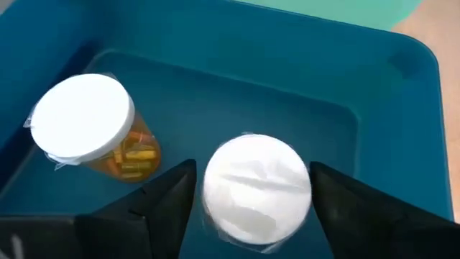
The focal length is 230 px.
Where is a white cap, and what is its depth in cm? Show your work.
Position in the image: (256, 187)
Edge pixels: (256, 134), (256, 244)
Span in the image = 244 - 134 = 110 px
Physical span: about 4.2 cm
Distance from the camera = focal length * physical span / span in the image = 230 * 4.2 / 110 = 8.8 cm
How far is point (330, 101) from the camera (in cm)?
19.3
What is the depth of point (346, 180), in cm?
8.2
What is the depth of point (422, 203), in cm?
10.9
